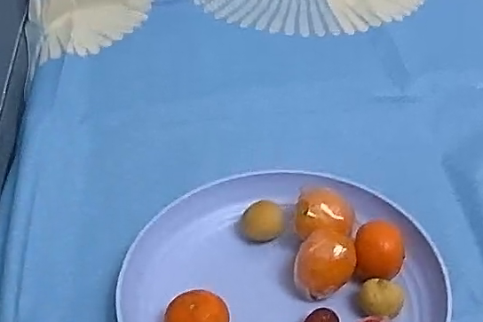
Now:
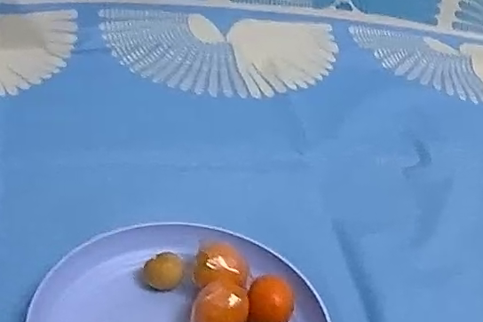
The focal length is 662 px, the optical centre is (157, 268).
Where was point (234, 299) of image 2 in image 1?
[340, 249]
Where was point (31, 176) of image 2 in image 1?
[118, 135]
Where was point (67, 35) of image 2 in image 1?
out of view
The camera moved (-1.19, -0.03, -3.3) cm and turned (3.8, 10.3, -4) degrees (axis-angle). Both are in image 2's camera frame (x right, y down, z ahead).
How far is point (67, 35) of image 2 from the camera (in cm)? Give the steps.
Match in image 1: out of view, so can't triangulate
Depth by eye ≈ 70.3 cm
